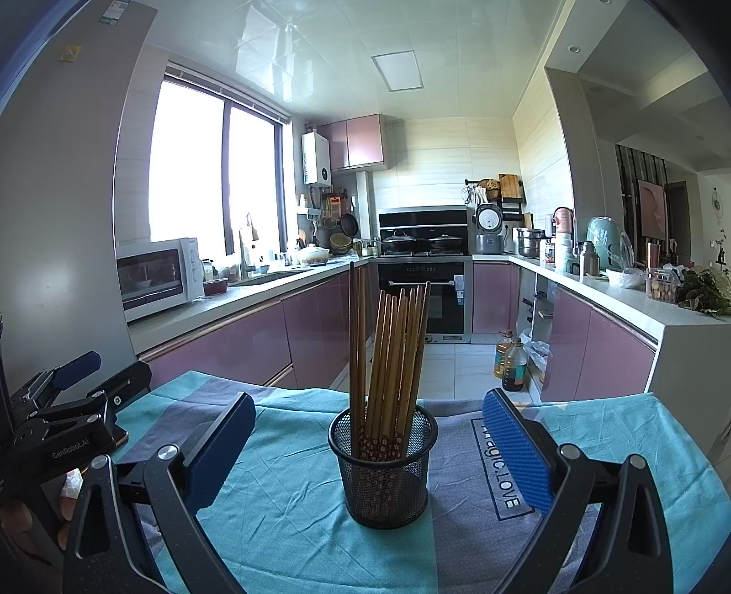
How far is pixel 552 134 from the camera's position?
131.0 cm

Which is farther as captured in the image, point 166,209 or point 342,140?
point 342,140

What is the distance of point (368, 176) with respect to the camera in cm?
268.5

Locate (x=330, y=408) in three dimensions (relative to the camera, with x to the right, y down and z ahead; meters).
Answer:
(-0.054, 0.133, 0.394)

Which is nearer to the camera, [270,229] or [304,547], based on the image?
[304,547]

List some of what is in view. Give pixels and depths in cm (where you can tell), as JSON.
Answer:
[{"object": "cluttered counter", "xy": [638, 291]}, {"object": "oven", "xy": [447, 310], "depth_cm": 237.0}, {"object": "black mesh cup", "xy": [382, 476]}, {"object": "microwave", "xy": [157, 277], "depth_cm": 75.2}]

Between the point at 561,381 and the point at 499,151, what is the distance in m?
2.387

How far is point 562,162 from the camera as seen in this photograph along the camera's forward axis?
1.301 metres

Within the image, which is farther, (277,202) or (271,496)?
(277,202)

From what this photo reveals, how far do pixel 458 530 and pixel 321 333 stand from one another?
145.1cm

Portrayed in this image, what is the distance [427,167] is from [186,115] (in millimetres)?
2258

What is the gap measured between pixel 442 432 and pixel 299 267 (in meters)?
1.886

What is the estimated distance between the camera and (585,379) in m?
0.779

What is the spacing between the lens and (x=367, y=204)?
2.751 meters

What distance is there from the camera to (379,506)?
0.640ft

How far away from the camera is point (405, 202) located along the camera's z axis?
8.880ft

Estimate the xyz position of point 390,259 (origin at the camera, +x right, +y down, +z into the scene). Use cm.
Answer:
(19.9, -49.5, 238.8)

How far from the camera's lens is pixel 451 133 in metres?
2.362
